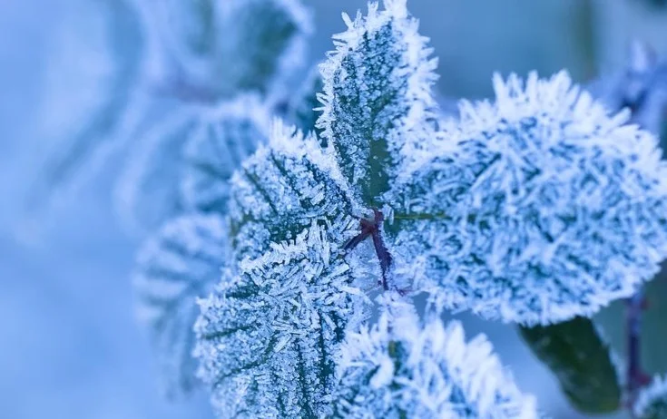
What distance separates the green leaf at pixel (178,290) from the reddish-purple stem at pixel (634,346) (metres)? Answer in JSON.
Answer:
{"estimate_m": 0.086}
